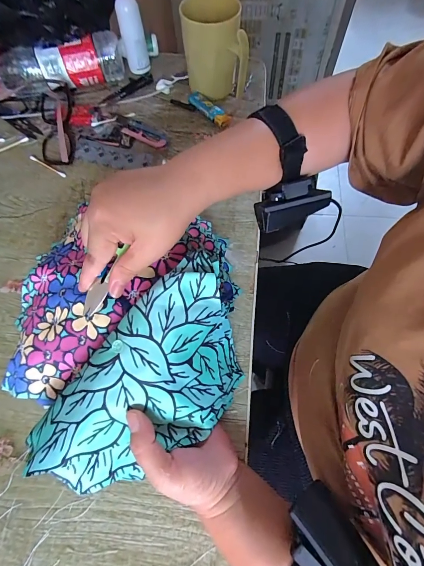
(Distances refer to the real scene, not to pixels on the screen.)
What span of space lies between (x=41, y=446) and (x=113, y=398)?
0.215ft

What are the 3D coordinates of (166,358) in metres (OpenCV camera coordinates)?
(-0.037, 0.062, 0.235)

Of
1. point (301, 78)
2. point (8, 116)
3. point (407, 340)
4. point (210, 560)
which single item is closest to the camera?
point (407, 340)

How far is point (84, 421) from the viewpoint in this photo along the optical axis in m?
0.221

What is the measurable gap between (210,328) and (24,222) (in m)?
0.315

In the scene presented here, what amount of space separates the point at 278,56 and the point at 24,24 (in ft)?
3.633

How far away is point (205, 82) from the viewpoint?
1.653ft

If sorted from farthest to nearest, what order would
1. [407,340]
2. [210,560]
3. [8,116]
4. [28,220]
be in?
[8,116], [28,220], [210,560], [407,340]

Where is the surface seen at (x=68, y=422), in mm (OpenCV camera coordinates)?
(-111, 108, 223)

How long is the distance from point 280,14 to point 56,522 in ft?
5.029

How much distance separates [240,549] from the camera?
21.4 cm

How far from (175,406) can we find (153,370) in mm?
39

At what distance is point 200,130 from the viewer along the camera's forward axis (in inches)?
18.32

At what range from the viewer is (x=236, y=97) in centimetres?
49.4

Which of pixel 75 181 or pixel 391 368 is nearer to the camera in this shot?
pixel 391 368

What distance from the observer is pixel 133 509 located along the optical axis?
26.6 centimetres

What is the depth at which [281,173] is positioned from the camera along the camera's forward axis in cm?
26.7

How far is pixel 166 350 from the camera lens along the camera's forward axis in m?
0.236

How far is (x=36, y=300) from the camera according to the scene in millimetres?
280

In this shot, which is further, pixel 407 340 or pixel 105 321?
pixel 105 321

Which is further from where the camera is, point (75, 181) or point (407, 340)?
point (75, 181)

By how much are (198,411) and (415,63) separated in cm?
31.7

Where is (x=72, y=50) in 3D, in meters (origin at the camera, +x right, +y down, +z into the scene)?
(-0.212, -0.350, 0.458)
